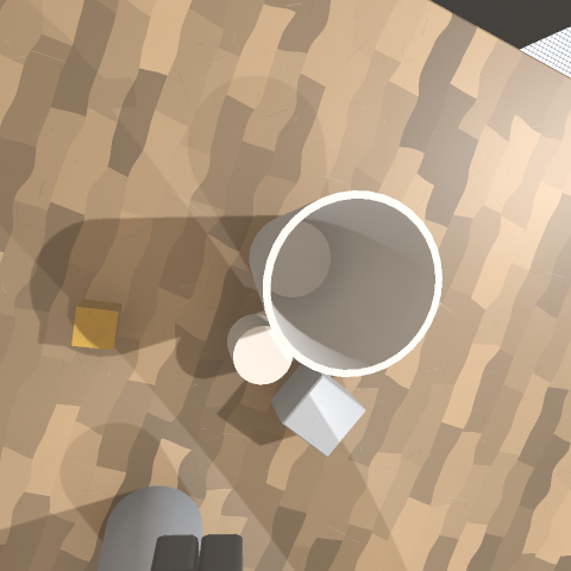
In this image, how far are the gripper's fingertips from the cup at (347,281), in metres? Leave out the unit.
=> 0.184
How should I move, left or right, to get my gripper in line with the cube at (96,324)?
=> left
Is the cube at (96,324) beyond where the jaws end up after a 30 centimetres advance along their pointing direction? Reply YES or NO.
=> NO
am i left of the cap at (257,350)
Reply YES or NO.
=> YES
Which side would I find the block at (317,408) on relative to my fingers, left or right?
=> right
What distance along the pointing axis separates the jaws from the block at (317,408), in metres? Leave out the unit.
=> 0.150
